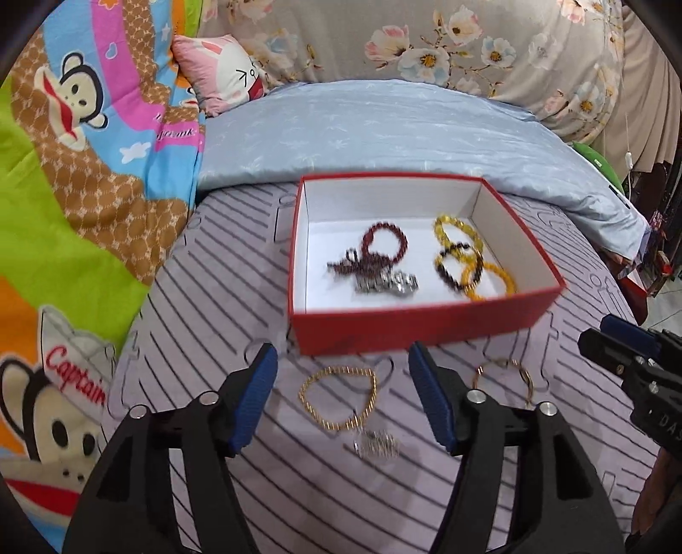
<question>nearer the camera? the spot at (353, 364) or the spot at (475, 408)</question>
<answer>spot at (475, 408)</answer>
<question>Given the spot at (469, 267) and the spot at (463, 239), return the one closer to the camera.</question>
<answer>spot at (469, 267)</answer>
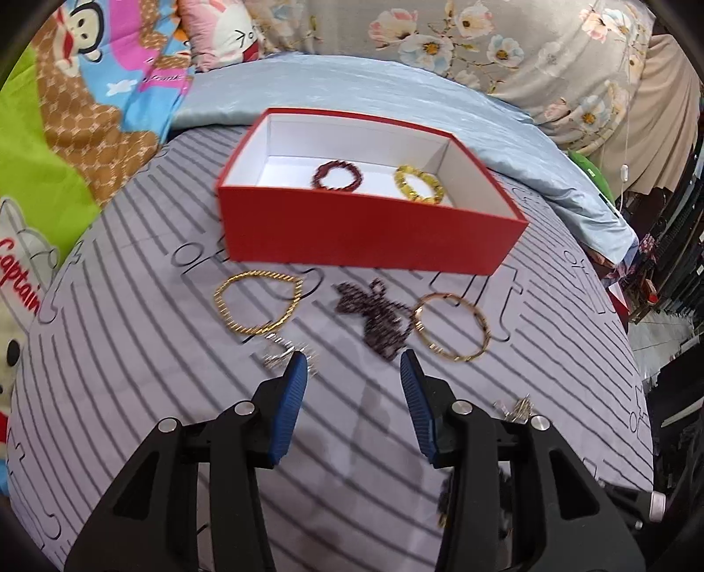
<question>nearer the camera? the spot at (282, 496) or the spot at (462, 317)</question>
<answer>spot at (282, 496)</answer>
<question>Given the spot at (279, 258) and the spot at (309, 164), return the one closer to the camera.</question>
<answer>spot at (279, 258)</answer>
